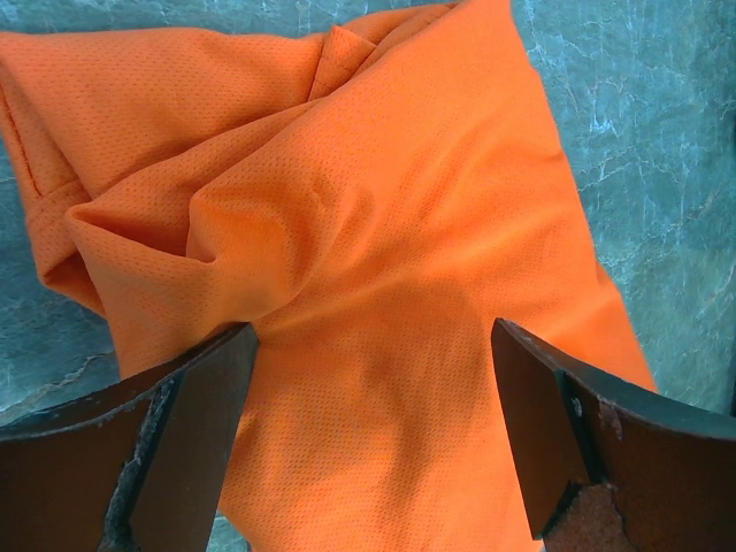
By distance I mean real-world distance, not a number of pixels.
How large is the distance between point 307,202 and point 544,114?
0.122 metres

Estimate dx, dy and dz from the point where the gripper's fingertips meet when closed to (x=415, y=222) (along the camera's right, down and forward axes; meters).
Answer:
(0.016, -0.038, 0.011)

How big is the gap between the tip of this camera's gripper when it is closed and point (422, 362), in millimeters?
24

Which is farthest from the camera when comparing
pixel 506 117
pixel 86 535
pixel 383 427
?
pixel 506 117

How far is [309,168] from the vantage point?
0.124m

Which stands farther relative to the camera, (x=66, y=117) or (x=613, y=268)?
(x=613, y=268)

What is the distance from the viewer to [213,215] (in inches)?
4.52

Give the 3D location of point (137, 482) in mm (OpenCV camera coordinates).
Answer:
(-42, 36, 78)

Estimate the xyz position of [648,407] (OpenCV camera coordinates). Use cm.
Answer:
(4.7, 2.3, 7.7)

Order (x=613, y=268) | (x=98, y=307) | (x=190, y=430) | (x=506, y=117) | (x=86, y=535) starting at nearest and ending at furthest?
(x=86, y=535) < (x=190, y=430) < (x=98, y=307) < (x=506, y=117) < (x=613, y=268)

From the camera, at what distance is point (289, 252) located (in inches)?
5.07

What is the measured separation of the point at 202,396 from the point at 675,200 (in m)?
0.387

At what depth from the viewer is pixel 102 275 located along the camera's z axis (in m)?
0.110

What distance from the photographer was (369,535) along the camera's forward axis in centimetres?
15.1

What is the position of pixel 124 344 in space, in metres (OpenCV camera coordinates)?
(-0.066, 0.018, 0.118)

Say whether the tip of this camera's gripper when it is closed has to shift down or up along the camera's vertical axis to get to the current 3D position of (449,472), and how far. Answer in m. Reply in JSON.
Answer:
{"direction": "down", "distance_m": 0.050}

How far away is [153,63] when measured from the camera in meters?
0.117

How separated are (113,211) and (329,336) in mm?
73

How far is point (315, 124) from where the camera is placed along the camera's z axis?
0.125m

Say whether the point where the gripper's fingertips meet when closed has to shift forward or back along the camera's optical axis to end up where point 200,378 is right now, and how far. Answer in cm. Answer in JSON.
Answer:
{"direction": "back", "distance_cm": 4.3}

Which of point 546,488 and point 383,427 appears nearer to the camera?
point 546,488

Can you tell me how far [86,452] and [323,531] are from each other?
0.101 metres

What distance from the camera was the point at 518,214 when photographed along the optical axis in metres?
0.182

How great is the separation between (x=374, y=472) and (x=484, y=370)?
5.4 centimetres

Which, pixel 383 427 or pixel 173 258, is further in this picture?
pixel 383 427

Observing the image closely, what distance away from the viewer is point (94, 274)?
0.110 meters

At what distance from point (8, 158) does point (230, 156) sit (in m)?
0.054
